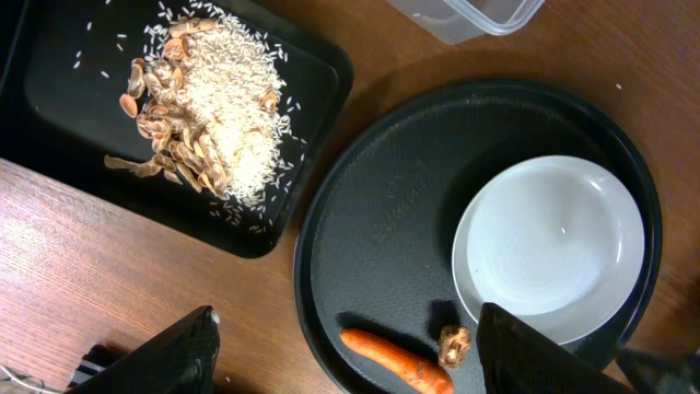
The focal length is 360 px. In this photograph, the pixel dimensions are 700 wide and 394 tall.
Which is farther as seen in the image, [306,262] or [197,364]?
[306,262]

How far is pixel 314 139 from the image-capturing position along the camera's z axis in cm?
31.8

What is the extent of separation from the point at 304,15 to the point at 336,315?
0.920 feet

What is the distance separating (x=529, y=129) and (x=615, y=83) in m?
0.094

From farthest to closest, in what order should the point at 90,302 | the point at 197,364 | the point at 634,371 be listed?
the point at 90,302, the point at 634,371, the point at 197,364

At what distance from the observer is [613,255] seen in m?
0.363

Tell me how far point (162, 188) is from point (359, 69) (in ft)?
0.674

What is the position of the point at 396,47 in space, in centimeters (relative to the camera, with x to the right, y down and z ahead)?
(4.0, -13.2, 31.1)

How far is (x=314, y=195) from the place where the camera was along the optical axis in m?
0.313

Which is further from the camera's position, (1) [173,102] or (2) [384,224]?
(2) [384,224]

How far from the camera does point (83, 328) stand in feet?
1.119

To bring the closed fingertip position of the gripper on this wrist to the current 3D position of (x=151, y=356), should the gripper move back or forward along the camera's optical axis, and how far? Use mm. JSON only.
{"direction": "back", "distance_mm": 29}

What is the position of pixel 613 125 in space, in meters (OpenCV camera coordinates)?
(0.243, -0.067, 0.326)

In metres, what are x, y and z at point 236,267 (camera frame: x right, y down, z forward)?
(-0.109, 0.067, 0.341)

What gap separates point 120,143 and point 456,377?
1.329 feet

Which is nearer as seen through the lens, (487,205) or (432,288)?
(487,205)

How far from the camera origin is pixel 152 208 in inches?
12.01

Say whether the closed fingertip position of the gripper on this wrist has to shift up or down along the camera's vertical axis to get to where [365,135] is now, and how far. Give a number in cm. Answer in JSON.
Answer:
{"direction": "up", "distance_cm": 8.8}

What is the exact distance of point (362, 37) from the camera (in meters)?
0.307

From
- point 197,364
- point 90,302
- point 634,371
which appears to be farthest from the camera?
point 90,302

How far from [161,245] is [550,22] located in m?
0.411

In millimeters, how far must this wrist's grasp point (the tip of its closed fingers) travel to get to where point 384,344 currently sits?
289

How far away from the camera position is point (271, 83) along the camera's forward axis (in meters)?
0.305

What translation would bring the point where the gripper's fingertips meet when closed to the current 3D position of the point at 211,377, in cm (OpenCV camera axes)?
(-3.6, 1.4, -0.2)

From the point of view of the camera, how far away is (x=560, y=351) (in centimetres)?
6.7

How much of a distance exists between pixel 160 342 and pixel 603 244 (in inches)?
16.38

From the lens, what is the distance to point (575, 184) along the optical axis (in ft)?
1.127
